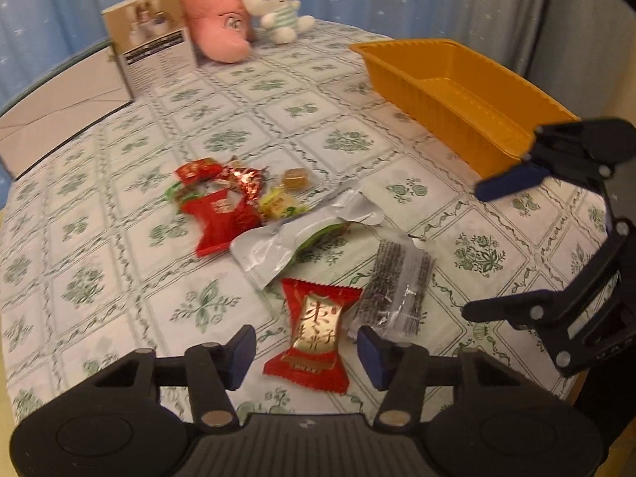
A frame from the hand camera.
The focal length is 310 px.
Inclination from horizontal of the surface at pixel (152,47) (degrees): 88
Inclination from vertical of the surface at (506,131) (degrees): 89
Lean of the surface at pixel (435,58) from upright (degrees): 16
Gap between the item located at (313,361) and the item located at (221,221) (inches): 2.3
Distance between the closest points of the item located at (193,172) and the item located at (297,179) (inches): 2.5
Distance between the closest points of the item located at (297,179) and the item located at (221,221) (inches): 1.8
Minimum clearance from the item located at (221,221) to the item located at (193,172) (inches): 1.4
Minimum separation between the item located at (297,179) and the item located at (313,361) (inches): 4.0
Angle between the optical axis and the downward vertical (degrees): 35
